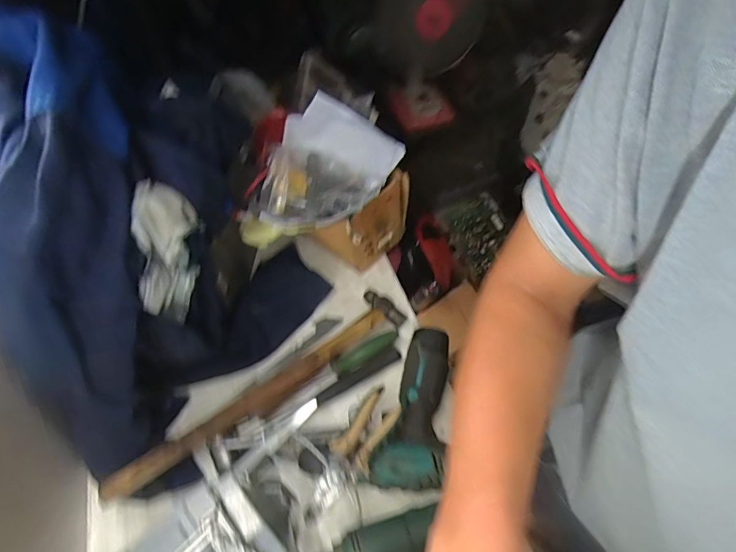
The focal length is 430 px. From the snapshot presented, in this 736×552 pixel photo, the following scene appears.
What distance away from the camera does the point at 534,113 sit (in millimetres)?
1578

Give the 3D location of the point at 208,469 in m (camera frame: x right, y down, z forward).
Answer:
(-0.186, 0.226, 0.497)

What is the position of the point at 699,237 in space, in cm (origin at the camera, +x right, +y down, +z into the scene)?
(17.2, -2.0, 22.1)

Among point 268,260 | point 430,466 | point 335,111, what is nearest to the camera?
point 430,466

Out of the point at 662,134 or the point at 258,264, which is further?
the point at 258,264

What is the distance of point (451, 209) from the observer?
119.4cm

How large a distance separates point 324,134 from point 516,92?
1.786 m

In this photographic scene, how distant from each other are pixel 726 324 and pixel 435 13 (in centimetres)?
162.3

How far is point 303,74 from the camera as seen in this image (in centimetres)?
66.6

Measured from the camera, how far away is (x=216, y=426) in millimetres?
525

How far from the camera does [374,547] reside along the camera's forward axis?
0.435 meters

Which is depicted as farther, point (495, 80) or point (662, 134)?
point (495, 80)

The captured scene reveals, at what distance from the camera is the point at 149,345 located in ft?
1.536

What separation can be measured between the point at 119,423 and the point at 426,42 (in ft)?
5.286

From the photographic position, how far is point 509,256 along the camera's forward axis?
13.79 inches

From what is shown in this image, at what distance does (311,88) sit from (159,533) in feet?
2.052

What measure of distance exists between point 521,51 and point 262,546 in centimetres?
211.0

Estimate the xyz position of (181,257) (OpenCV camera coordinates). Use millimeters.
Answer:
(-187, -19, 426)

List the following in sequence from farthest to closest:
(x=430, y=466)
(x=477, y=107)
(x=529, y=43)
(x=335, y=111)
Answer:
1. (x=477, y=107)
2. (x=529, y=43)
3. (x=335, y=111)
4. (x=430, y=466)

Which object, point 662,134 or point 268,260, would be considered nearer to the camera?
point 662,134

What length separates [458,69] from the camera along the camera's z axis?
5.762 feet

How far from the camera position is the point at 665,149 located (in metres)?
0.230

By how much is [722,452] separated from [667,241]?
5.01 inches
